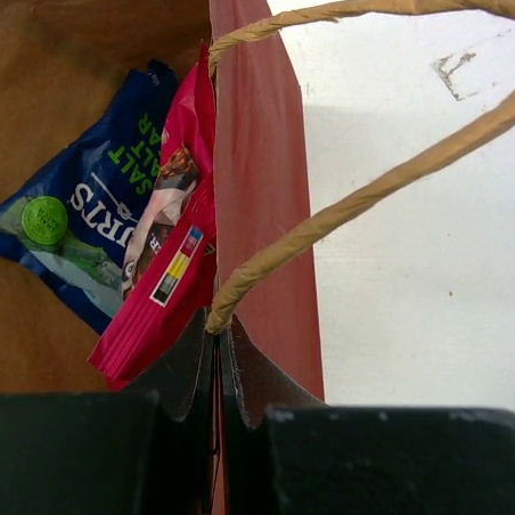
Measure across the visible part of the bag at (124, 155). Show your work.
True size ≈ 16.7 cm
Edges: (40, 275), (176, 83)
Apparent size = √((176 - 40)² + (275 - 83)²) = 235 px
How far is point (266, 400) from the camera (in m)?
0.077
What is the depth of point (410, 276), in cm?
40.1
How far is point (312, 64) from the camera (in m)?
0.422
